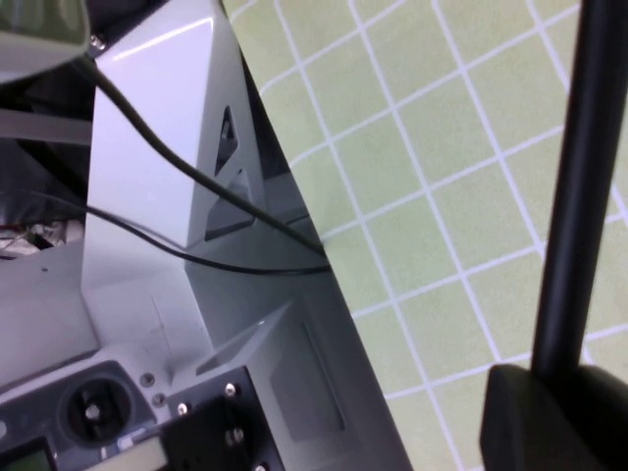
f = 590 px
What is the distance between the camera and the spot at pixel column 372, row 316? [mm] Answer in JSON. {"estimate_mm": 331}
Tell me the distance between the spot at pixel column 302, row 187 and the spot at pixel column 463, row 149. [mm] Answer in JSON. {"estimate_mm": 93}
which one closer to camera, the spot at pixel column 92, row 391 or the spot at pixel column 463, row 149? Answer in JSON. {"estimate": "spot at pixel column 463, row 149"}
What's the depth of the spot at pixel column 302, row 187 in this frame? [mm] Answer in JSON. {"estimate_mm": 342}
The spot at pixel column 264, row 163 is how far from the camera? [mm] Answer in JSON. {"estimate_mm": 545}
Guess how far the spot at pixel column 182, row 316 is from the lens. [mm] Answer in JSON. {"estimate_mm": 521}
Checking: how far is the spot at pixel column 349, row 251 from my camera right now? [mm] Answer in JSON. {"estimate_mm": 333}
